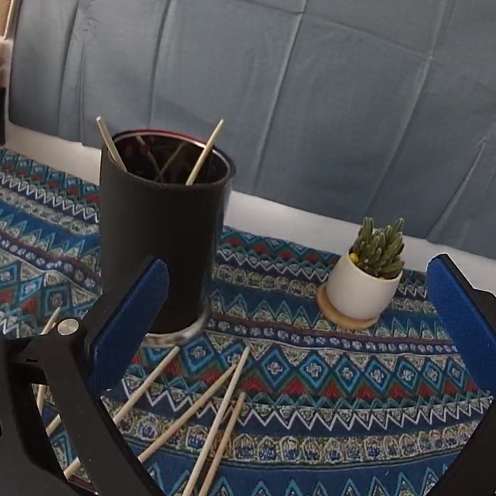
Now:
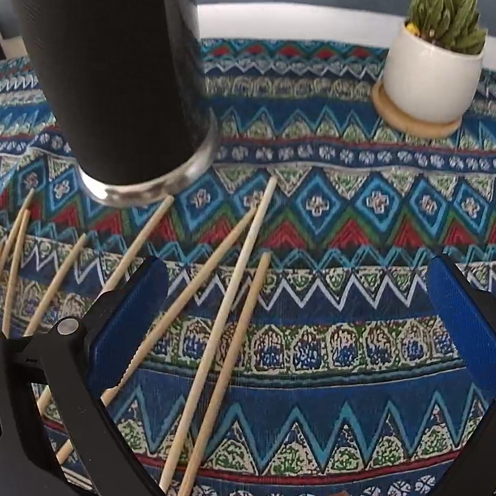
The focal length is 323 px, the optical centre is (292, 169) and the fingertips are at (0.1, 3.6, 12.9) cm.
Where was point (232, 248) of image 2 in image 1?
[220, 387]
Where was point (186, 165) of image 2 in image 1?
[189, 328]
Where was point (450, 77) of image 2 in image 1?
[373, 292]
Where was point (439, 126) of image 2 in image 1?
[361, 321]
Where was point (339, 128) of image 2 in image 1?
[292, 317]
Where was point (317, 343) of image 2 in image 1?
[274, 446]
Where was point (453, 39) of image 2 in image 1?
[380, 266]
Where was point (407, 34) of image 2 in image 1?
[349, 261]
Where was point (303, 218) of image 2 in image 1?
[265, 374]
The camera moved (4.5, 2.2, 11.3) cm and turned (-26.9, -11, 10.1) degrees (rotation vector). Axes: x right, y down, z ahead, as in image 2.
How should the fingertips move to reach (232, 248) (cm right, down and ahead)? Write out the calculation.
Same point in image 1: (220, 387)
Lens distortion: too large to triangulate
Estimated depth ≈ 17.2 cm
Right of the camera ≈ -3.3 cm
Down from the camera ≈ 4.4 cm
Offset = (right, down, depth) - fingertips = (-3.3, 4.4, 17.2) - (0.1, 3.6, 12.9) = (-3.4, 0.8, 4.3) cm
Between the fingers? no
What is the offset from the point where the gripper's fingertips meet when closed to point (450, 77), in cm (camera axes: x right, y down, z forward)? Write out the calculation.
Same point in image 1: (373, 292)
Lens distortion: too large to triangulate
Estimated depth ≈ 20.1 cm
Right of the camera ≈ 11.2 cm
Down from the camera ≈ -6.4 cm
Offset = (right, down, depth) - fingertips = (11.2, -6.4, 20.1) - (0.1, 3.6, 12.9) = (11.1, -10.0, 7.2) cm
Between the fingers? no
